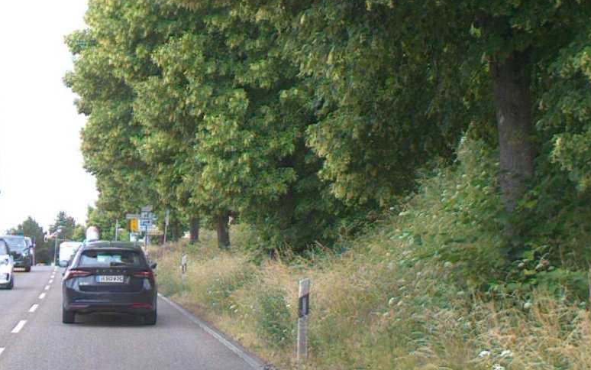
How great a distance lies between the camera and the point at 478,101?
16.7 metres

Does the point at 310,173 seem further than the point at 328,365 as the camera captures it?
Yes

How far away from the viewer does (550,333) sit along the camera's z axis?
31.4ft

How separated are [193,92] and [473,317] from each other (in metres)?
14.0

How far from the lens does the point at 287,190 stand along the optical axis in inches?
1105

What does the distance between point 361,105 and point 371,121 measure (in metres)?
0.35

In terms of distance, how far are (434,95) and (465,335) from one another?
4734 mm

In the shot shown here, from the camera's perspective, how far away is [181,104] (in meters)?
25.8

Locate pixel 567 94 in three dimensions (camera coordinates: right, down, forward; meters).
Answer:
(2.58, -0.82, 12.28)

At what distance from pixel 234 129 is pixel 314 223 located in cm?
300

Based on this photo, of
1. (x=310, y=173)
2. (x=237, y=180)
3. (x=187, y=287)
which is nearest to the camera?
(x=237, y=180)

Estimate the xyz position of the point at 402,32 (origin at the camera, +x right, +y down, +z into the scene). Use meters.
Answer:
(1.12, -1.55, 13.53)

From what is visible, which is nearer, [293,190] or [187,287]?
[293,190]

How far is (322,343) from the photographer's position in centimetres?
1580

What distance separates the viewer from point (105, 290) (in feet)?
69.7

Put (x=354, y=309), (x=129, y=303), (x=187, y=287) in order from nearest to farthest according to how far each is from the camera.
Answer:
(x=354, y=309) → (x=129, y=303) → (x=187, y=287)

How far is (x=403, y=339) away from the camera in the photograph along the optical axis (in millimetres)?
13547

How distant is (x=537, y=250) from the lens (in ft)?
42.8

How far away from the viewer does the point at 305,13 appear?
1411 centimetres

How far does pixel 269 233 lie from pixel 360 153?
47.8ft

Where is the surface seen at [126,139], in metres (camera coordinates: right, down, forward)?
(-5.70, -1.48, 41.46)

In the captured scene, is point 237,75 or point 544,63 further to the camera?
point 237,75

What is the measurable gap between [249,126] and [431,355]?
15077 mm
